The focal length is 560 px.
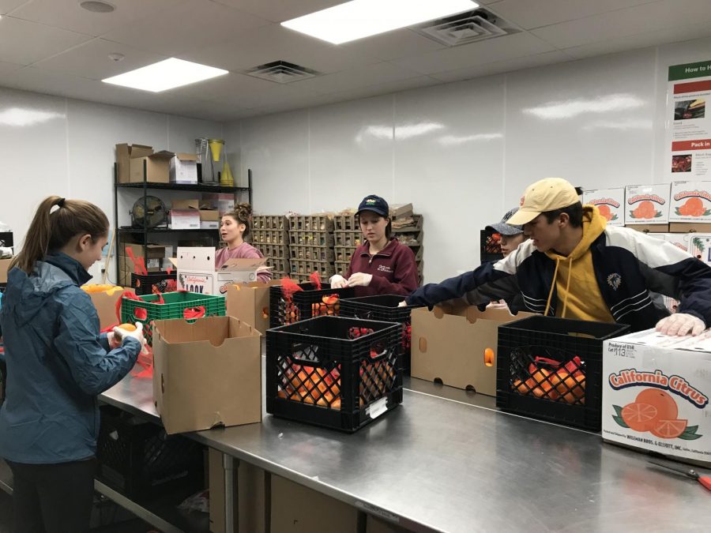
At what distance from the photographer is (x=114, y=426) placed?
2.42 metres

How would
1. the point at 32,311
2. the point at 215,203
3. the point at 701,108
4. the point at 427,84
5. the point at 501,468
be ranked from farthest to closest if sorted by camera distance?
the point at 215,203 > the point at 427,84 > the point at 701,108 > the point at 32,311 > the point at 501,468

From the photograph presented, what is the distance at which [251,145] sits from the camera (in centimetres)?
668

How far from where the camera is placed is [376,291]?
287cm

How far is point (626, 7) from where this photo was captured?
10.4 feet

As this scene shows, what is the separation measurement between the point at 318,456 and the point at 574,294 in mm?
1096

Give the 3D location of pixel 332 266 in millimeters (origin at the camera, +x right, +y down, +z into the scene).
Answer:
(-231, 0, 5508)

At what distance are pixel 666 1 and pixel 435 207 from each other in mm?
2445

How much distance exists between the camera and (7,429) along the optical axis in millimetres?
1661

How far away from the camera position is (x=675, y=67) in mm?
3830

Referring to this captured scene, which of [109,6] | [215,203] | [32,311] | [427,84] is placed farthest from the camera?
[215,203]

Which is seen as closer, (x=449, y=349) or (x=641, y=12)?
(x=449, y=349)

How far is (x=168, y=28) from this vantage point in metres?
3.46

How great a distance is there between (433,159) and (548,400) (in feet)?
12.4

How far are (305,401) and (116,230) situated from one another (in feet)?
16.6

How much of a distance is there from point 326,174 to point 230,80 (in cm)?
151

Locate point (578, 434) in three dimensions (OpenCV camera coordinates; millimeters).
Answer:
(611, 461, 1521)

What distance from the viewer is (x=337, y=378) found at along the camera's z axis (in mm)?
1554

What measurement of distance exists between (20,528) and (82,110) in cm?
483

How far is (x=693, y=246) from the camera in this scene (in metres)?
3.40

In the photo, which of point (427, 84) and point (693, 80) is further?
point (427, 84)

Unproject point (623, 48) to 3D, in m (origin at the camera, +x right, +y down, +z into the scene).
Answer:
(1.90, -1.55, 3.95)

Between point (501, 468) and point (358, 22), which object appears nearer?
point (501, 468)
